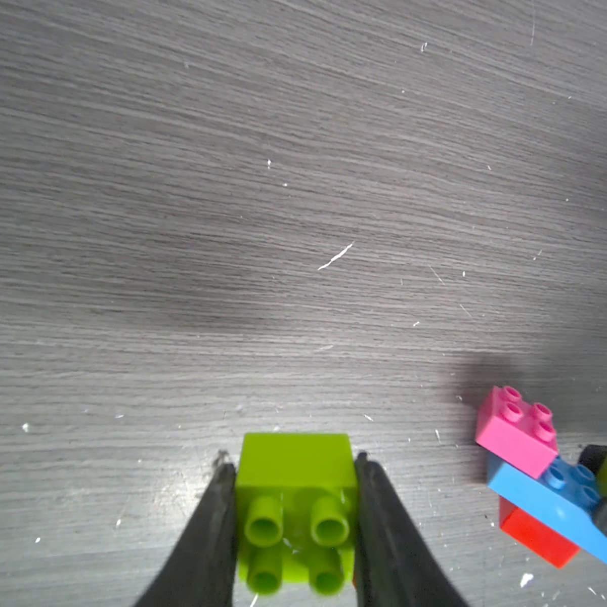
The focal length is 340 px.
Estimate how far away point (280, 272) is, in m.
0.17
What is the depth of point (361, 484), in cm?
8.4
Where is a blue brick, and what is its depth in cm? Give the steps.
Location: (561, 498)
Edge pixels: (547, 525), (585, 467)
Size in the image = sqrt((585 - 547)^2 + (525 - 467)^2) = 69 px
True size ≈ 3.6 cm
Distance = focal length * true size / size in the image = 340 * 3.6 / 69 = 17.7 cm
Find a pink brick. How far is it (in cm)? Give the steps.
Location: (514, 431)
Edge pixels: (502, 458), (535, 403)
Size in the image = sqrt((535 - 502)^2 + (458 - 403)^2) = 64 px
True size ≈ 3.5 cm
Distance = focal length * true size / size in the image = 340 * 3.5 / 64 = 18.6 cm
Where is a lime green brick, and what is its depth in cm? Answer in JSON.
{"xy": [298, 477], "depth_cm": 8.3}
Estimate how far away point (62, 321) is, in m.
0.15
